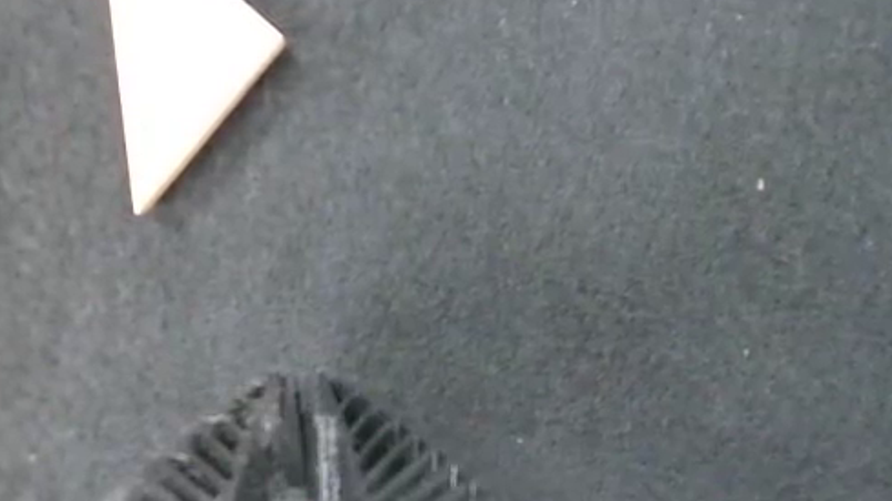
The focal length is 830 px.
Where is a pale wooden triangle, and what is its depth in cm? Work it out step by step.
Pixel: (176, 42)
Endpoints: (114, 44), (274, 25)
Apparent size = sqrt((274 - 114)^2 + (44 - 25)^2) = 161 px
True size: about 2.3 cm
Distance = focal length * true size / apparent size = 830 * 2.3 / 161 = 11.9 cm
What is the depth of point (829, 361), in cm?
14.0
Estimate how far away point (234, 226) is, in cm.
13.3
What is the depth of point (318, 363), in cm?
13.7
